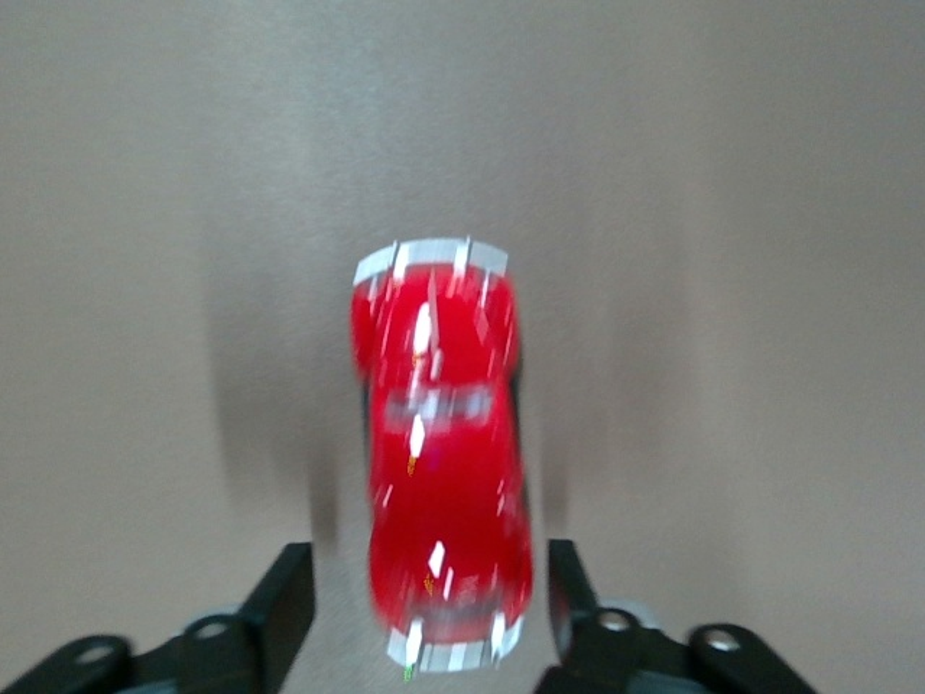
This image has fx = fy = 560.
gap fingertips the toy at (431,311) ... 76 mm
